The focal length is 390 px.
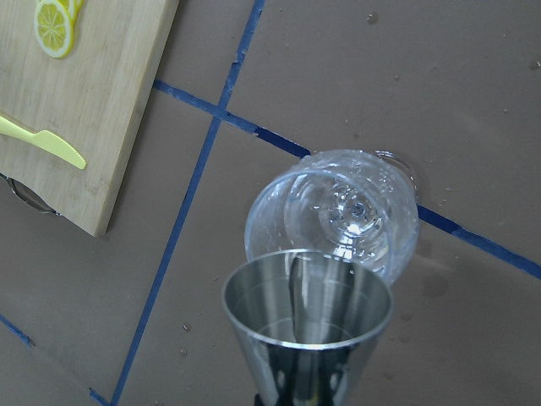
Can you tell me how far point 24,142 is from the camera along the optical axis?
47.2 cm

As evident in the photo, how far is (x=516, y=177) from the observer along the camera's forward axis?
11.85 inches

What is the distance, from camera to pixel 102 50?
41.1cm

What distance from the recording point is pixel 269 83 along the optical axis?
0.365 meters

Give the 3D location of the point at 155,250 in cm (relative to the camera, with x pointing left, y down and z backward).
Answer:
(12.9, 5.1, -44.2)

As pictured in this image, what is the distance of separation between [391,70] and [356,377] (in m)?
0.245

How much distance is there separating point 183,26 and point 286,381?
0.349 meters

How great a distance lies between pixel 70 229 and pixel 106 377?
0.636 feet

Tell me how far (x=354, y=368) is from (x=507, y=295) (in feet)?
0.676

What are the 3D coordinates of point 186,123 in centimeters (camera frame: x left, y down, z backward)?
(8.7, -8.4, -40.4)

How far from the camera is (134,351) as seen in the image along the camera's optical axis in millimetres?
475

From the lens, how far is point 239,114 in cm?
38.0

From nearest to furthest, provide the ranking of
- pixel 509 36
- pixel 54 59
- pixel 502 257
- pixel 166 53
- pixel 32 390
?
pixel 509 36
pixel 502 257
pixel 166 53
pixel 54 59
pixel 32 390

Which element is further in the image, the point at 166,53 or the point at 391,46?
the point at 166,53

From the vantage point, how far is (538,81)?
0.942ft

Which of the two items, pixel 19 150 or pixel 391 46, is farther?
pixel 19 150

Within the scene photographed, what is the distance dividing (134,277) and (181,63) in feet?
0.808

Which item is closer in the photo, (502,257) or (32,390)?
(502,257)

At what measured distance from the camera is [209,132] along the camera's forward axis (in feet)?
1.297

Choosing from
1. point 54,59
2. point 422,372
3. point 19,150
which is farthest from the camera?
point 19,150

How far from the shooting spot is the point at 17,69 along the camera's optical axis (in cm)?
46.1

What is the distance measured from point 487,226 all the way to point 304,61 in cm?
20.6

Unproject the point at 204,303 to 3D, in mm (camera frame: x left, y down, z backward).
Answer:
(73, 106, -427)
